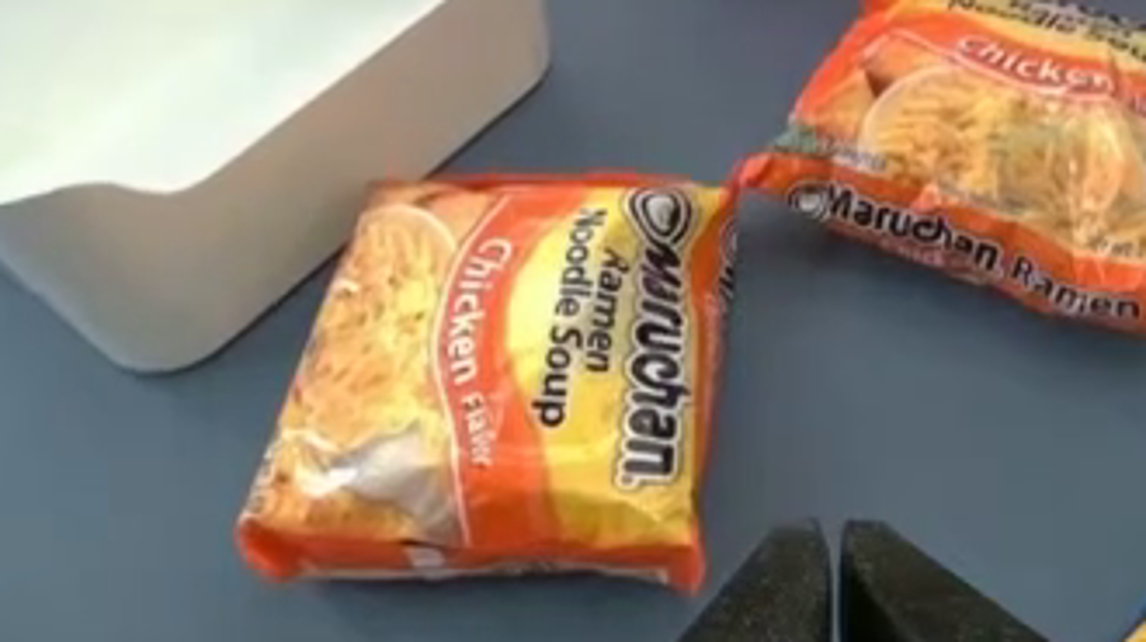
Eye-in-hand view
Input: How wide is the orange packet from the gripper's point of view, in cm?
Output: About 10.6 cm
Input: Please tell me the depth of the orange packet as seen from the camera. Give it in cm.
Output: About 27.2 cm
